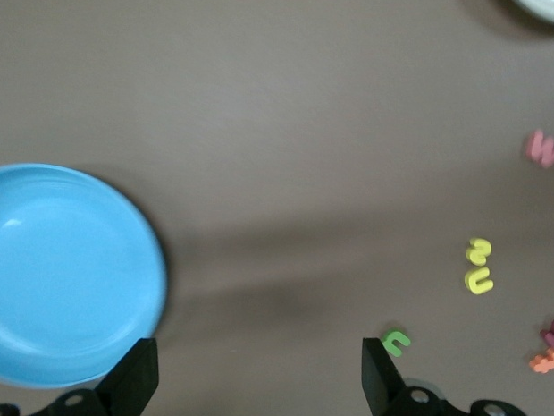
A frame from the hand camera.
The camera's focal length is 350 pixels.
range the blue plate at (57, 273) to the spot at pixel (85, 167) ... 0.099 m
the blue plate at (57, 273) camera distance ... 0.313 m
the spot at pixel (463, 9) depth value ... 0.313 m
the spot at pixel (259, 25) depth ... 0.304 m
the spot at pixel (454, 165) depth estimate ... 0.331 m
camera-to-spot at pixel (67, 41) distance ... 0.296 m
the spot at pixel (329, 406) observed depth ... 0.353 m
